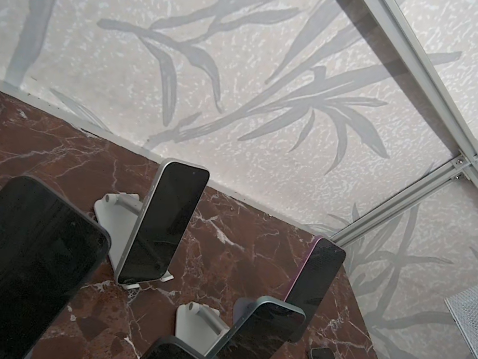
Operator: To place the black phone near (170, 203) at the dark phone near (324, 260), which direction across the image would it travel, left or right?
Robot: right
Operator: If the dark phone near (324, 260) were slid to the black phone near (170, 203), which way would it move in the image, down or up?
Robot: up
